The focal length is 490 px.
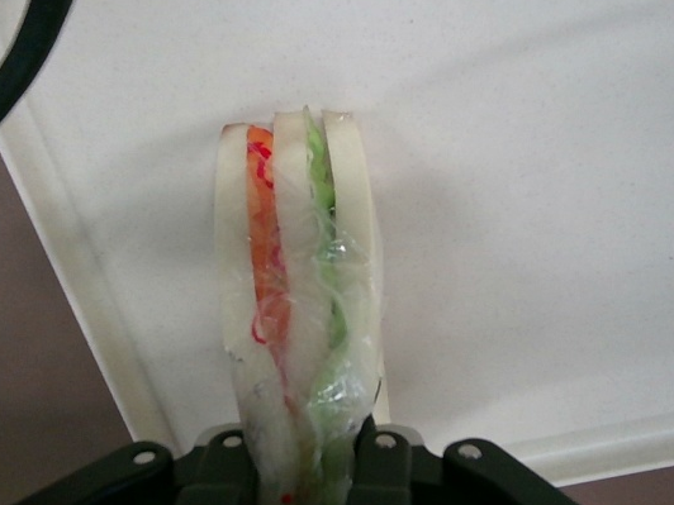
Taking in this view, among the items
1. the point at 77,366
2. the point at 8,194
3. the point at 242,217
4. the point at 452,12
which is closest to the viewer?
the point at 242,217

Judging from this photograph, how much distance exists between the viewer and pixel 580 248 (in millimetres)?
196

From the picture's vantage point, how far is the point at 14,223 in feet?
0.676

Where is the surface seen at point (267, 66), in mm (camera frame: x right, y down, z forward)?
(-25, -68, 179)

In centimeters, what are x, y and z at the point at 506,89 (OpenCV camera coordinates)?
(6.2, -6.0, 17.8)

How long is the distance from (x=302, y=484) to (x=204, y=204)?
0.119 m

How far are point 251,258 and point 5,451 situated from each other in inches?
8.06

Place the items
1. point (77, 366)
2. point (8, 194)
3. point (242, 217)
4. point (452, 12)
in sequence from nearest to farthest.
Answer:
point (242, 217) → point (452, 12) → point (8, 194) → point (77, 366)

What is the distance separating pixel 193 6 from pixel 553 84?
0.133 m

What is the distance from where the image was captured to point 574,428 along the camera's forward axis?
22.3cm

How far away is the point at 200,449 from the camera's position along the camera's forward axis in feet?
0.381

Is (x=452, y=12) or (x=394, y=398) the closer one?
(x=452, y=12)

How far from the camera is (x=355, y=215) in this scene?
0.131 metres

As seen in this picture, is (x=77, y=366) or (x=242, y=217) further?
(x=77, y=366)

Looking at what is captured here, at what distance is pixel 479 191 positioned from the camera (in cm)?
19.1

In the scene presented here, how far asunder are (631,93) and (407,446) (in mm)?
152

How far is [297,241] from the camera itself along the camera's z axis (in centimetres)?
12.7

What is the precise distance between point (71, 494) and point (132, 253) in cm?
11.8

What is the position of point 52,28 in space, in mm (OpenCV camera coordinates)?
(-101, -80, 177)

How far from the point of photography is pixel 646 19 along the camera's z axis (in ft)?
0.553

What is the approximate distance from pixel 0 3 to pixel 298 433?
179 mm

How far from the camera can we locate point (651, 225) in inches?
7.55
